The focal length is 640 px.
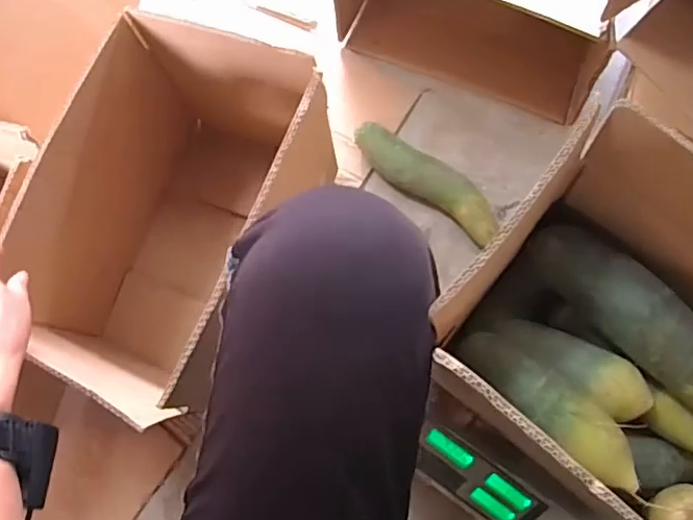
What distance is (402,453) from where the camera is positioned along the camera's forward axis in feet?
1.25

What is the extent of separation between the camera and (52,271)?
1.977ft

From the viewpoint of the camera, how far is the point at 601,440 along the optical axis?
456mm

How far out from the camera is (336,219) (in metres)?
0.34

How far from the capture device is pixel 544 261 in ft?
1.82

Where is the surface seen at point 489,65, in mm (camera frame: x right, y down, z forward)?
(215, -283, 898)

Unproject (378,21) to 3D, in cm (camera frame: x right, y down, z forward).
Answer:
(5.5, -34.0, 88.0)

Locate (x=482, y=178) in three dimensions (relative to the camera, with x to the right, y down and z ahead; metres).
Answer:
(0.184, -0.110, 0.844)

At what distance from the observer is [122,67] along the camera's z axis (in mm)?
579

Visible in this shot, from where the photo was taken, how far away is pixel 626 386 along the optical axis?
494mm

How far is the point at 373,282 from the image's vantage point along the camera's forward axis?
344mm

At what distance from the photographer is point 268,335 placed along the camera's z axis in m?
0.34

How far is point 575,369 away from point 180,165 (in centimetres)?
55.7
